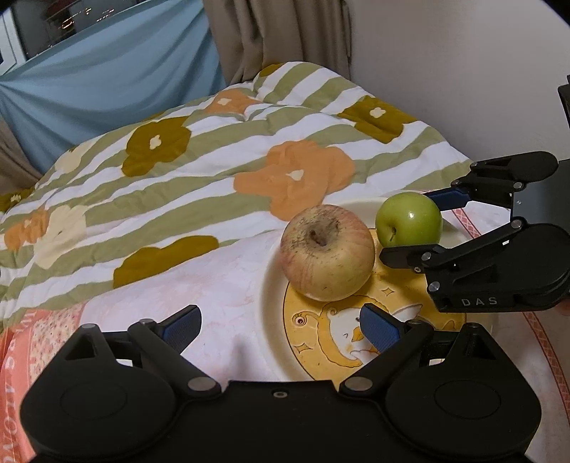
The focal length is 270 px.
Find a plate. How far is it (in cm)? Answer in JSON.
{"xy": [307, 338], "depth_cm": 19.9}
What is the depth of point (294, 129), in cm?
66.9
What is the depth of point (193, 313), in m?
0.135
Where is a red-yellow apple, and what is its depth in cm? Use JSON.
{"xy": [327, 256], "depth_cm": 17.4}
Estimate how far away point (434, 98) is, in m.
0.746
